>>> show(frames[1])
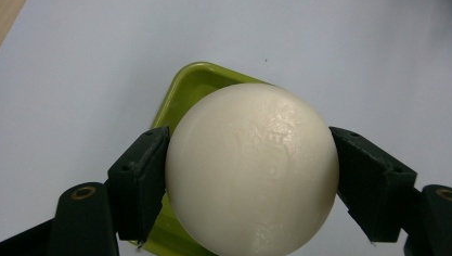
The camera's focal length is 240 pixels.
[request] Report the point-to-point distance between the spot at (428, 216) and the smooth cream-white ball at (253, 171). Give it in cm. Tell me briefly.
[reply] Estimated: 4.5 cm.
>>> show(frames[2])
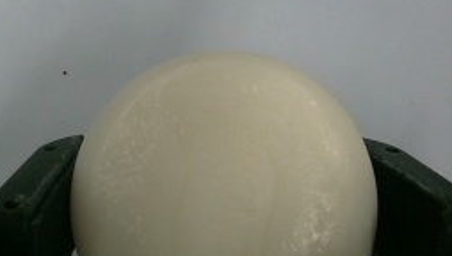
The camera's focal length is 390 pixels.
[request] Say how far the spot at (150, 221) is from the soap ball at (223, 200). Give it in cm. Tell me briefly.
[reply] Best guess: 1.4 cm.
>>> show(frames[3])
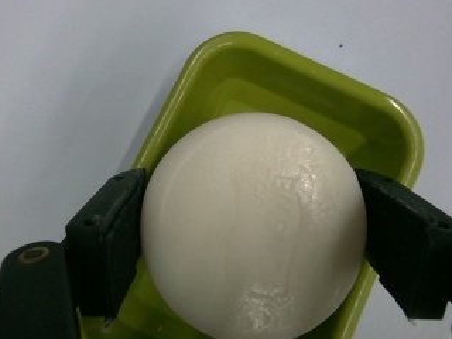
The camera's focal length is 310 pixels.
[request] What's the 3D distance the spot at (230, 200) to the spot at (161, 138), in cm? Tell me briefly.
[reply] Approximately 4.5 cm.
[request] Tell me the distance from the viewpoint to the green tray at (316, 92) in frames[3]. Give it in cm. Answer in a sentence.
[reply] The camera is 12.4 cm from the green tray at (316, 92) in frames[3].
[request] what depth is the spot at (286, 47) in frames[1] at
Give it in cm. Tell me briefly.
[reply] Estimated at 21.0 cm.
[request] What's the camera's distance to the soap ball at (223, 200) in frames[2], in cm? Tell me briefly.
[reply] Depth: 6.9 cm.
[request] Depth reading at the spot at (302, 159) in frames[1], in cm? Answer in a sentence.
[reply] It's 7.7 cm away.
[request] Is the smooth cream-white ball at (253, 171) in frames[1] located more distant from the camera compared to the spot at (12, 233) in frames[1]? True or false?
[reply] False.
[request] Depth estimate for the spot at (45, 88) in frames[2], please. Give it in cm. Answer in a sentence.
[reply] The depth is 11.4 cm.
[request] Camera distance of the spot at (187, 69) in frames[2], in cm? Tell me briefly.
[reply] About 7.5 cm from the camera.
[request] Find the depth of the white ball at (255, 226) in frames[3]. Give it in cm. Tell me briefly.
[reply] 7.7 cm from the camera.
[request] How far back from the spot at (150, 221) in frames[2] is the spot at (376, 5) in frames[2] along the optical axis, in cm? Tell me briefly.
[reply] Roughly 5.6 cm.
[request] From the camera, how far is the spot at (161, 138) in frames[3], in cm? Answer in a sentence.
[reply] Its depth is about 11.0 cm.
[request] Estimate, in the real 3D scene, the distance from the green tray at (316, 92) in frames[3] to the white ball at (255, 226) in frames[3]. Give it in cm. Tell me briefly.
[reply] Just about 7.2 cm.
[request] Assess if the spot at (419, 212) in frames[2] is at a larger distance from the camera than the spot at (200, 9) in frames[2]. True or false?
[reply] False.
